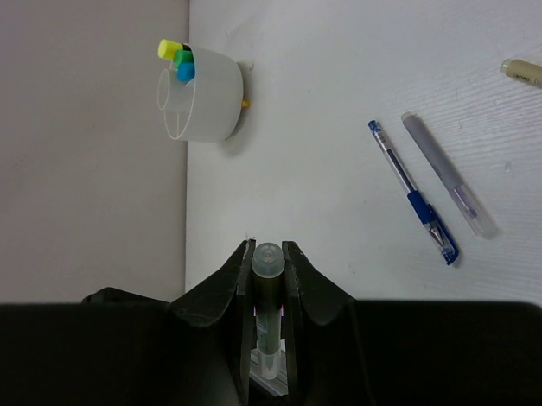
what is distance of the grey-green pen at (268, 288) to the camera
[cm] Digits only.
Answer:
12.8
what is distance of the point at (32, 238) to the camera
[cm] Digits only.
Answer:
60.6
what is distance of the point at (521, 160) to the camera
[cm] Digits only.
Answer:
22.6
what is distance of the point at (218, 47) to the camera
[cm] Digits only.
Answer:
64.1
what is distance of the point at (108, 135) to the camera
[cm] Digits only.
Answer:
68.1
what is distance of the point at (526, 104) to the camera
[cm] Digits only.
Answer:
22.5
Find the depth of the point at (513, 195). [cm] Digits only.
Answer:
23.0
